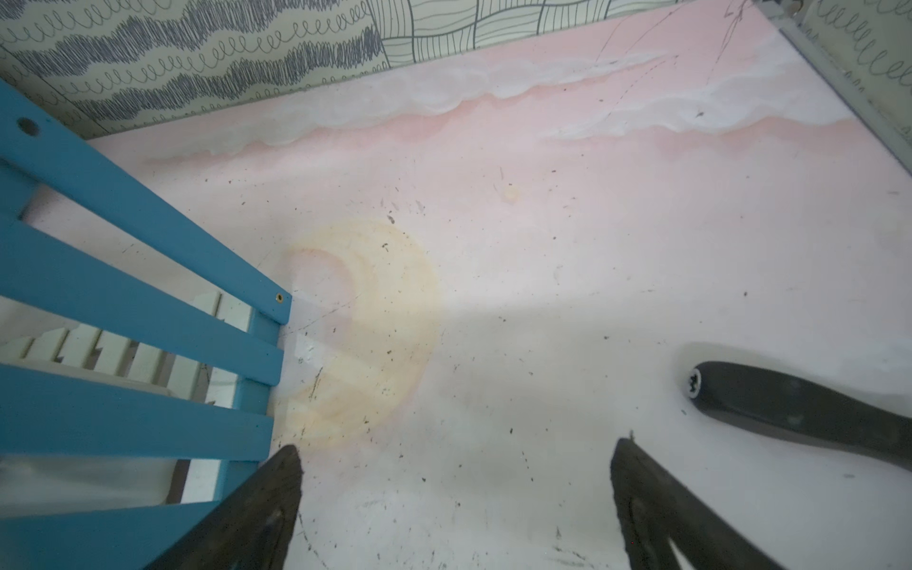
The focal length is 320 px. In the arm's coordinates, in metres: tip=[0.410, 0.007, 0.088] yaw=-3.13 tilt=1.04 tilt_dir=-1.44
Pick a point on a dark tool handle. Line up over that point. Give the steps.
Dark tool handle: pixel (777, 404)
Where the gripper would land: (480, 475)
Gap right in the picture ≈ 0.123 m
Gap up in the picture ≈ 0.023 m
Picture right, in the arm's axes = (cos(yaw), sin(yaw)) = (cos(-3.13), sin(-3.13)) = (-1.000, -0.012)
Picture up, in the arm's axes = (-sin(yaw), cos(yaw)) = (0.012, -1.000)
Move = gap right × picture right + gap up × picture up = 0.123 × (-1.000, -0.012) + 0.023 × (0.012, -1.000) = (-0.123, -0.024) m
Target = tip + move = (0.410, 0.007) + (-0.123, -0.024) = (0.287, -0.017) m
Length of the move = √((-0.123)² + (-0.024)²) = 0.125 m
Already lined up (within 0.02 m)? 0.125 ≥ 0.02, so no
